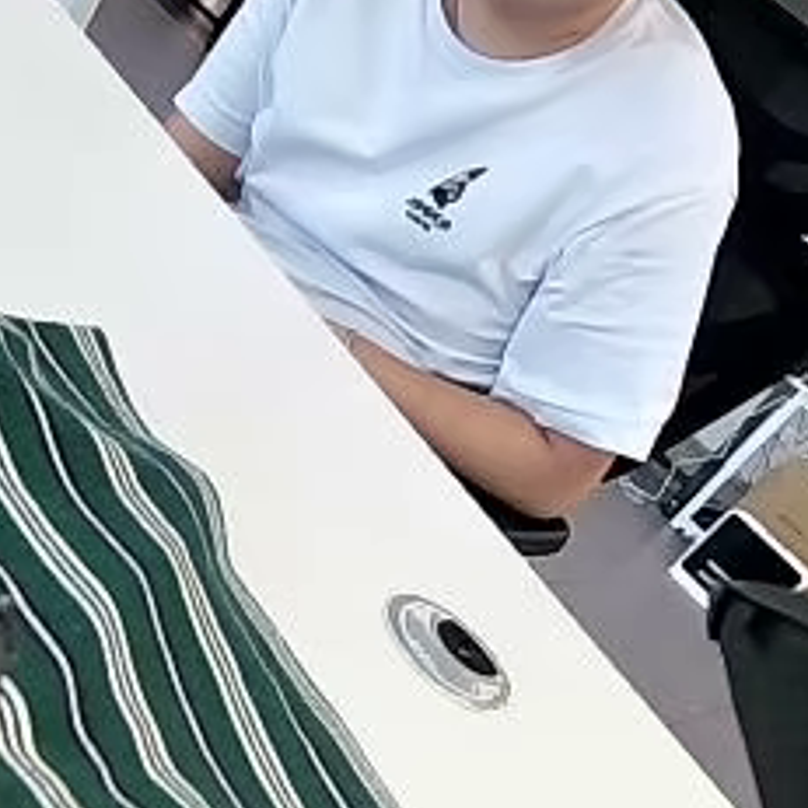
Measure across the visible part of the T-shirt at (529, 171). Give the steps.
True size ≈ 45.3 cm
Endpoints: (238, 18), (709, 266)
Size in pixels = √((709 − 238)² + (266 − 18)²) = 532 px
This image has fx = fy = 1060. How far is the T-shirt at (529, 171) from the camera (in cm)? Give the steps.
Distance = focal length × true size ÷ size in pixels = 1060 × 45.3 ÷ 532 = 90.3 cm
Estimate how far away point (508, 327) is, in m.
0.861
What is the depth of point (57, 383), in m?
0.364
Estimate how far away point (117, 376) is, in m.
0.397
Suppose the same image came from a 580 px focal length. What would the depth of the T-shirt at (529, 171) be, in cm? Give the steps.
Distance = focal length × true size ÷ size in pixels = 580 × 45.3 ÷ 532 = 49.4 cm
